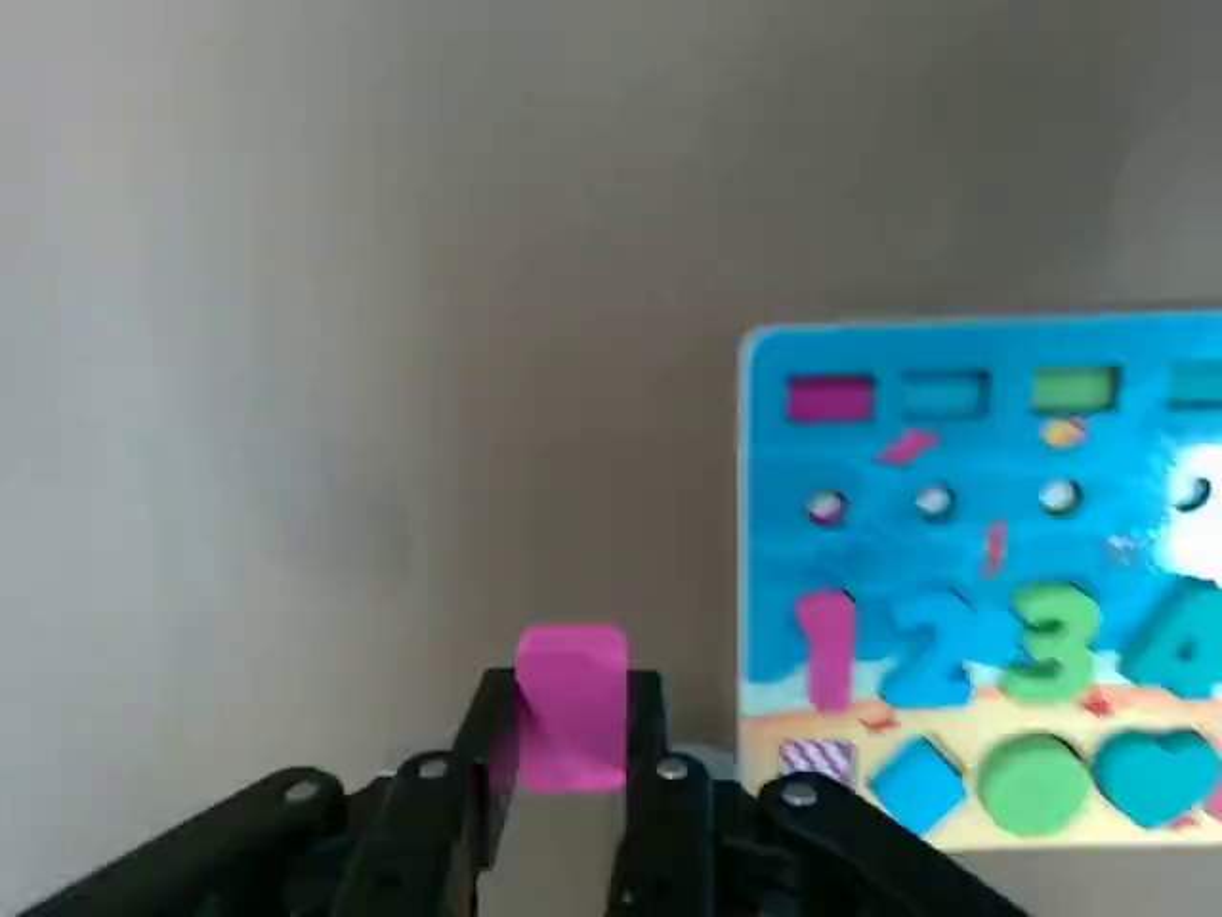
(1) If the teal heart and the pink block at <569, 669> traded places in a tray, with the pink block at <569, 669> moving to where the teal heart is, which way in the image would the pink block at <569, 669> move, right or left?
Solution: Right.
(2) From the camera's viewpoint, would 'go left of the pink block at <569, 669>' be a good hint for finding the blue square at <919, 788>?
Solution: No.
(3) Sorting objects by depth in ascending order, with depth measured from the camera, which comes last, the blue square or the pink block at <569, 669>?
Solution: The blue square.
(4) If the blue square were pushed toward the right edge of the photo, would it get horizontally farther from the teal heart?
Solution: No.
